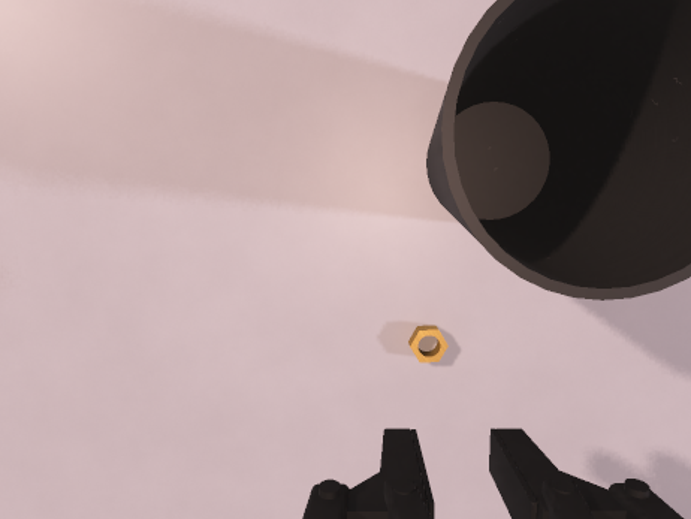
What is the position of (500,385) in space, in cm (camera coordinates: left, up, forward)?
(-7.8, -6.3, 24.1)

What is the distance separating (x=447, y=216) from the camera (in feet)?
0.76

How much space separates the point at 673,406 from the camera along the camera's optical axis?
0.24 m

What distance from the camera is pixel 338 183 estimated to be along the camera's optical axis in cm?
22.9

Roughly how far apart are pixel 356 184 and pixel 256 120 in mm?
56

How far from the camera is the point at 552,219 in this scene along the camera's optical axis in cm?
19.6

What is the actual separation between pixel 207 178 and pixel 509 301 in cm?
15.8

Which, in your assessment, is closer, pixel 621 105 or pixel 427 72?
pixel 621 105

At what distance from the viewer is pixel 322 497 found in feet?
0.31

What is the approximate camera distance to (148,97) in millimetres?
226

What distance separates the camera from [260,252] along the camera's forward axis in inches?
9.23

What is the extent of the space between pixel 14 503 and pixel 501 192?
29.4 centimetres

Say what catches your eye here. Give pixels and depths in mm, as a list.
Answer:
- cup (596,130): 186 mm
- nut (432,353): 234 mm

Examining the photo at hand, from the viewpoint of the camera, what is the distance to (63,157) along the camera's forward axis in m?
0.23

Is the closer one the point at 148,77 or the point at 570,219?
the point at 570,219

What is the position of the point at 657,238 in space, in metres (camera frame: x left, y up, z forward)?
(-0.091, 0.006, 0.139)

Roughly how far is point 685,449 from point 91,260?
31.4 centimetres
